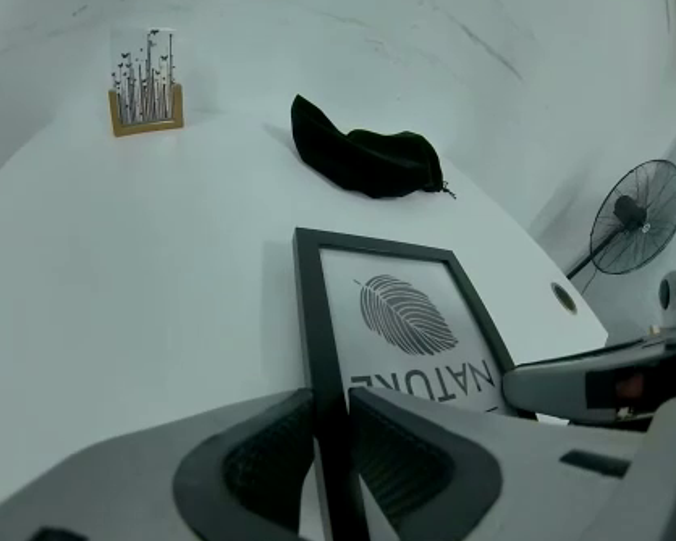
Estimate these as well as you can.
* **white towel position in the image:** not in this picture
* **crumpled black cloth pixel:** [364, 162]
